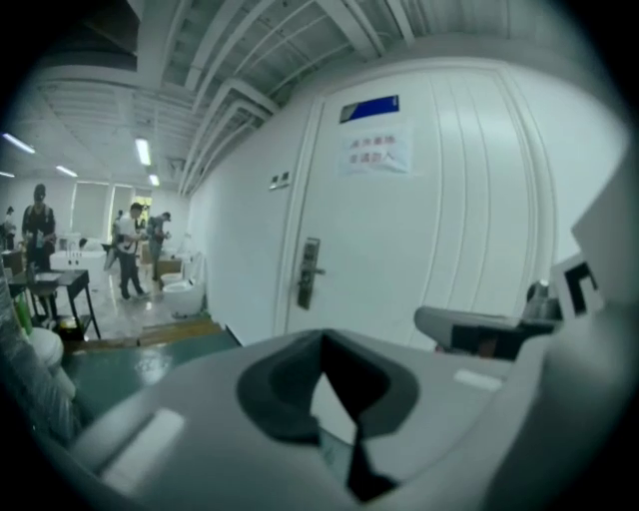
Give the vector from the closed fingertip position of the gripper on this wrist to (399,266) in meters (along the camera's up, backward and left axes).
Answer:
(0.013, -0.320, -0.234)

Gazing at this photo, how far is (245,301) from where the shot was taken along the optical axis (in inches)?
42.68

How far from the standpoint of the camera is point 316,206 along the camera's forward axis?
641mm

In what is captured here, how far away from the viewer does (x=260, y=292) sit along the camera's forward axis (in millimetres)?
933

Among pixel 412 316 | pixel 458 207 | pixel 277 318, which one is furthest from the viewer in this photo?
pixel 277 318

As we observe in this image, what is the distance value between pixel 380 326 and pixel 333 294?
0.682 feet

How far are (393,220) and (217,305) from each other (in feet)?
6.883

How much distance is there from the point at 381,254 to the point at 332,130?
606mm

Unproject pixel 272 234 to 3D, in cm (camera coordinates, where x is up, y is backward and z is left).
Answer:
(11.6, -85.4, 28.3)

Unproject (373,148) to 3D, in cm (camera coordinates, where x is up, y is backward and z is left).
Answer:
(38.9, -47.2, -19.5)

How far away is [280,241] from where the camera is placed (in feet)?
2.617

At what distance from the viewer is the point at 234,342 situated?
1.312 metres

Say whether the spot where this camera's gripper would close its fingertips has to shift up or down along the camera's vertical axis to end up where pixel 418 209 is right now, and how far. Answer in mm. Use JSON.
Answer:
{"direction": "up", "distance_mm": 188}

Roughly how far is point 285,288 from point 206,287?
7.012ft

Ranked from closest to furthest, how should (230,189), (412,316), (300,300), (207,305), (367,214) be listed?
(412,316), (367,214), (300,300), (230,189), (207,305)

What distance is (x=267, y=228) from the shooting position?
2.932 feet

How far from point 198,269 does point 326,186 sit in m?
2.658

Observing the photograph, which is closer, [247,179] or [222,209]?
[247,179]

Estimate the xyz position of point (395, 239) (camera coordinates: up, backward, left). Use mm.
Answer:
(46, -439, -233)

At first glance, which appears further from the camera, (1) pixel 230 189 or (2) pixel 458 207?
(1) pixel 230 189

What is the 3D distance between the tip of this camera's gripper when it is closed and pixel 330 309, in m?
0.503

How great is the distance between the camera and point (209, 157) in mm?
2191

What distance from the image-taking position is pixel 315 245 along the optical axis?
0.637 metres

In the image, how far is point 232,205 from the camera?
1325mm

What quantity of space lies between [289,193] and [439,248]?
71.2 centimetres

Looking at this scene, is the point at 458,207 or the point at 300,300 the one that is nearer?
the point at 458,207

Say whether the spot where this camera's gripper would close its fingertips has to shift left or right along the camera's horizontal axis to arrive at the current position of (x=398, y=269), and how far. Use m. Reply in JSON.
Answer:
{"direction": "right", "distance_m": 0.232}
